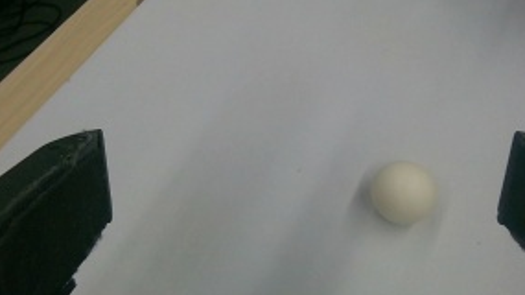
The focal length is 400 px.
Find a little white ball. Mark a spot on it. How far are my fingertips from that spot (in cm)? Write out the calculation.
Where the fingertips would meet: at (303, 144), depth ~ 11.4 cm
Little white ball: at (402, 194), depth ~ 24.0 cm
Forward = object depth - fingertip depth = 24.0 - 11.4 = 12.6 cm
Right of the fingertips ~ 7.1 cm
Down from the fingertips ~ 3.8 cm
Distance = sqrt(forward**2 + right**2 + down**2) = sqrt(12.6**2 + 7.1**2 + 3.8**2) = 15.0 cm
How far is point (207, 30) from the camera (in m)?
0.399
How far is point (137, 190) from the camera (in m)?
0.309
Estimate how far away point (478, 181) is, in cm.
27.5
